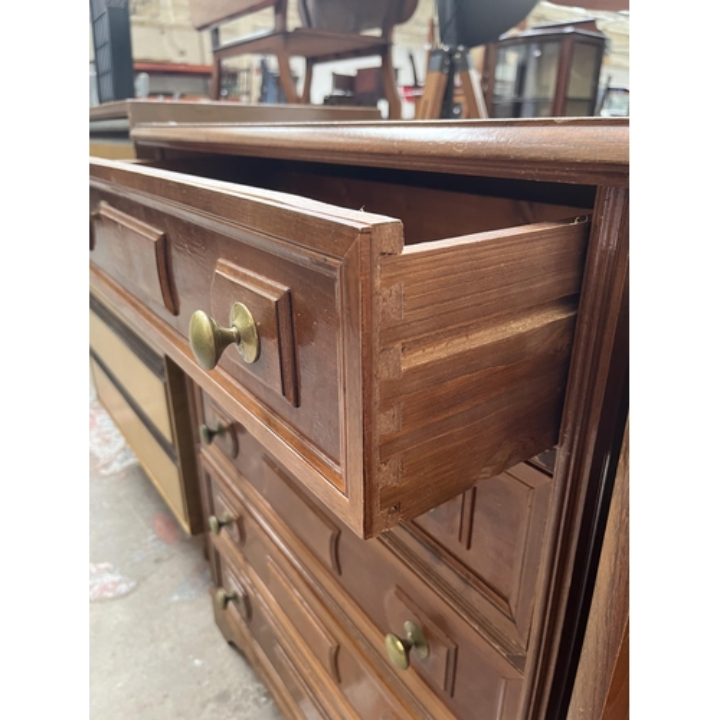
What's the depth to the drawer side at pixel 470,362? About 451 mm.
